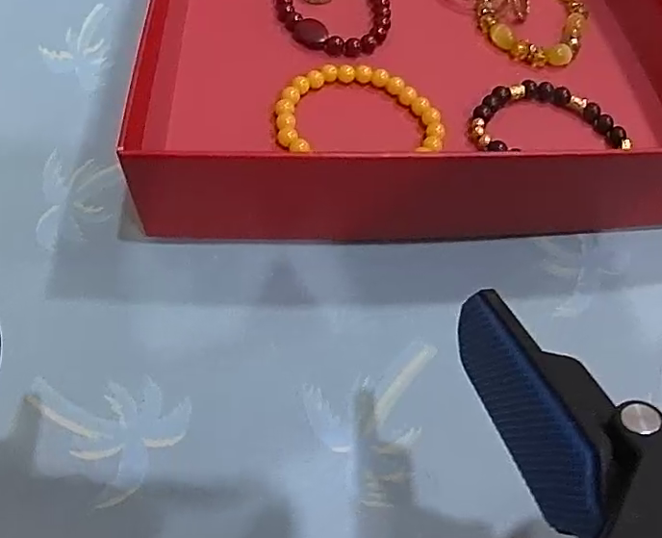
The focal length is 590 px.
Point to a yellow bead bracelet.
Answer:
(359,108)

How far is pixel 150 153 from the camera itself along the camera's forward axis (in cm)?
15.6

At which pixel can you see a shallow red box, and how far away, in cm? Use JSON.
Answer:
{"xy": [436, 183], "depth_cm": 17.5}

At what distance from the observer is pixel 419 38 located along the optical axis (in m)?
0.259

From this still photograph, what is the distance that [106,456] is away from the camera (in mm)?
166

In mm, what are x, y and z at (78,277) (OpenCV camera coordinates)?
(-86, 5, 191)

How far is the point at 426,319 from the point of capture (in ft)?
0.647

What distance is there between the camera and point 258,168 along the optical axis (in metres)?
0.163

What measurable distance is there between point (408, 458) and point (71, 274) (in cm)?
12.7

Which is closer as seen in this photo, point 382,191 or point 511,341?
point 511,341

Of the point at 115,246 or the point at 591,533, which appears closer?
the point at 591,533

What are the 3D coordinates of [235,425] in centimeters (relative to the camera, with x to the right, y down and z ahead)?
(-2.7, 4.9, 17.6)

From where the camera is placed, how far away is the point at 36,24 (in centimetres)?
24.6

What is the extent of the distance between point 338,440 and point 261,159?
0.088 metres

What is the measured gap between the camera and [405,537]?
0.165m

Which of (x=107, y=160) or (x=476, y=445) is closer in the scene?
(x=476, y=445)

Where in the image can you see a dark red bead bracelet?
(332, 7)

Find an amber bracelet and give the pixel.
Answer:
(532,19)

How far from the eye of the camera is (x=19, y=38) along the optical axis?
0.241m

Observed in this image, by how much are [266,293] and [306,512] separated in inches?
2.89

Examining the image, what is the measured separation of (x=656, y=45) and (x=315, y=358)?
0.730 feet
